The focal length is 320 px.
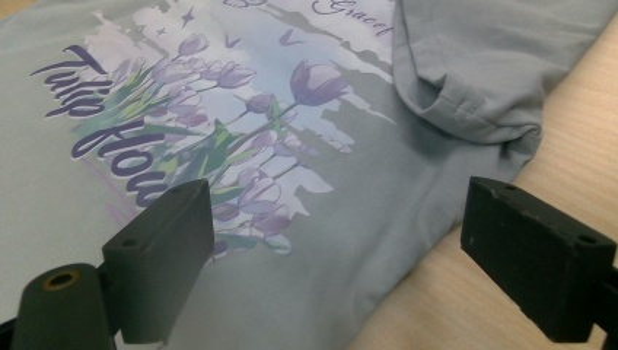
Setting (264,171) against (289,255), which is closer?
(289,255)

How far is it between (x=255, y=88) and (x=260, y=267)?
10.8 centimetres

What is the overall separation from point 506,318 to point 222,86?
181 millimetres

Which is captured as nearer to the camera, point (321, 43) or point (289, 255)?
point (289, 255)

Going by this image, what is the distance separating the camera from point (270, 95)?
185mm

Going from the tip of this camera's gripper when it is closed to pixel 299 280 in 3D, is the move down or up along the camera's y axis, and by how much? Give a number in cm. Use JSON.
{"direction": "down", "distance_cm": 3.5}

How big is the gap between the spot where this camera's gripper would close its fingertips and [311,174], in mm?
40

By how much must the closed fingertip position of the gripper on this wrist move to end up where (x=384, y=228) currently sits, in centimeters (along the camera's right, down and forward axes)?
(2.2, 1.6, 1.8)

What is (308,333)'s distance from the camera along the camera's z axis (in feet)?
0.365

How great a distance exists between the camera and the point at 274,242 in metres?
0.134

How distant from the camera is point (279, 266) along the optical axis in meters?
0.128

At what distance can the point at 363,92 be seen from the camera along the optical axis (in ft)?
0.591

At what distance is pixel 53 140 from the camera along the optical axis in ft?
0.574

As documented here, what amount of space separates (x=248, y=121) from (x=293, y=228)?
7.0 centimetres

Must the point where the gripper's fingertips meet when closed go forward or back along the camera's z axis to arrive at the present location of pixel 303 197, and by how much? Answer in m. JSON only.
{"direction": "forward", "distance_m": 0.032}

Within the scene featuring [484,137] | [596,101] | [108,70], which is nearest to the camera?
[484,137]

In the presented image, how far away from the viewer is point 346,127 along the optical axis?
165 mm

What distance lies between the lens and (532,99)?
14.7 cm

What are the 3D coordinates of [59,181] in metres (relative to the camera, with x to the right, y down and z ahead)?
(-0.127, 0.004, 0.160)

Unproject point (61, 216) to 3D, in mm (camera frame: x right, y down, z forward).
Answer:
(-116, 20, 148)

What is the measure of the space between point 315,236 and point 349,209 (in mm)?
19

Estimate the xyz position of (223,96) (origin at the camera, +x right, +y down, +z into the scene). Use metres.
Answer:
(-0.050, -0.045, 0.186)

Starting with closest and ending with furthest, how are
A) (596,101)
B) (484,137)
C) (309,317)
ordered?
(309,317)
(484,137)
(596,101)

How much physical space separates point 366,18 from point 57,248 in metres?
0.225

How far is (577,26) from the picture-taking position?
187mm

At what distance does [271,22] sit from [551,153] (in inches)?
7.33

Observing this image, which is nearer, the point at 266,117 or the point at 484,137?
the point at 484,137
